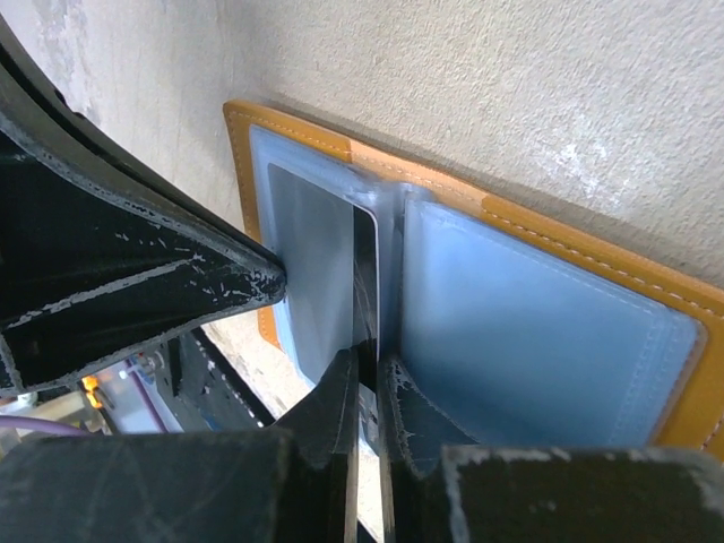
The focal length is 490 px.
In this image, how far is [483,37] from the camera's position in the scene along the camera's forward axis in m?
0.10

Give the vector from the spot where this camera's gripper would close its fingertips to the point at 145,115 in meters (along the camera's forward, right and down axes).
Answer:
(0.097, -0.110, -0.105)

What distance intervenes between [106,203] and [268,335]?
0.11m

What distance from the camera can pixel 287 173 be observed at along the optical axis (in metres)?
0.15

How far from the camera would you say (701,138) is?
0.07 m

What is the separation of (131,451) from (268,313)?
0.18m

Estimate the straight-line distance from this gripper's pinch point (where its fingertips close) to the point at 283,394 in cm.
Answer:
10.2

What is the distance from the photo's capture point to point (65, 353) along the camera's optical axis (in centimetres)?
13.6

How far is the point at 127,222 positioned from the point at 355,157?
62mm

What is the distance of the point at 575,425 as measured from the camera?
0.326ft

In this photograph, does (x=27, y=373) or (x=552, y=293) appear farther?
(x=27, y=373)

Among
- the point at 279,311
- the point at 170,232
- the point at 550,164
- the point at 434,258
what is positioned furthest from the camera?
the point at 279,311

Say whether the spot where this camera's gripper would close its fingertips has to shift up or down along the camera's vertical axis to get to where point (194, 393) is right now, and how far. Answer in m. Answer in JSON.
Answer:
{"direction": "down", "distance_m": 0.055}

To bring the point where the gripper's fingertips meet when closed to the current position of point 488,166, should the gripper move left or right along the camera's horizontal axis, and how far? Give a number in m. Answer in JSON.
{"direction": "right", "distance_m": 0.024}

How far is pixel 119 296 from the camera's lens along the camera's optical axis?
14.1 cm

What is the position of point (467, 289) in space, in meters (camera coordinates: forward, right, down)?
(0.111, 0.024, 0.004)

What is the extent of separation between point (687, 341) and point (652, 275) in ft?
0.04

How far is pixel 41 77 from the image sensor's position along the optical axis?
0.419ft

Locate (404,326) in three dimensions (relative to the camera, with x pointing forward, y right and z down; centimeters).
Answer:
(13.2, 1.1, 1.5)

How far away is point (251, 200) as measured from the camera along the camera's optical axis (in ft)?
0.58

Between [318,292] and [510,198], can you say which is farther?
[318,292]

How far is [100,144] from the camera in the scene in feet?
0.43

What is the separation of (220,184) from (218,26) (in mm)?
62

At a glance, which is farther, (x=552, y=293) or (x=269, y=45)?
(x=269, y=45)

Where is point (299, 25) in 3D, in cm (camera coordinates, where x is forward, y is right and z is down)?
(13.7, -1.7, -6.8)

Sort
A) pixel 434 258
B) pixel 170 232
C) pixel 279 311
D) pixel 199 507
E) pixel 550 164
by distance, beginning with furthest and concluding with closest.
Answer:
pixel 279 311 → pixel 170 232 → pixel 434 258 → pixel 550 164 → pixel 199 507

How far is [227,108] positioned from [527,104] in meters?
0.11
